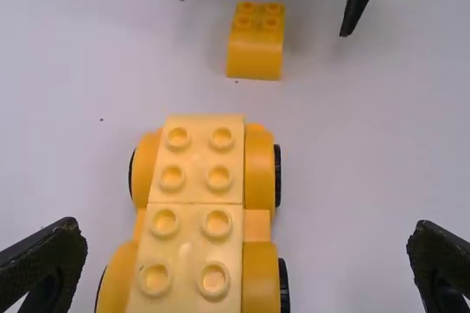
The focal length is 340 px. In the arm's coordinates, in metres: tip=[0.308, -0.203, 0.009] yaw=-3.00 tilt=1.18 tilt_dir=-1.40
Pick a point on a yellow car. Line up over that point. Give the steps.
Yellow car: pixel (197, 220)
Where the gripper would land: (247, 251)
Error right in the picture ≈ -0.016 m
Error up in the picture ≈ 0.009 m
Picture right, in the arm's axes = (cos(yaw), sin(yaw)) = (cos(-3.00), sin(-3.00)) = (-0.990, -0.141)
Picture up, in the arm's axes = (-sin(yaw), cos(yaw)) = (0.141, -0.990)
Move = error right * picture right + error up * picture up = -0.016 * (-0.990, -0.141) + 0.009 * (0.141, -0.990) = (0.017, -0.007) m
Target = tip + move = (0.308, -0.203) + (0.017, -0.007) = (0.325, -0.210) m
Distance to move = sqrt(0.017^2 + (-0.007)^2) = 0.018 m
Already lined up (within 0.02 m)? 0.018 < 0.02, so yes
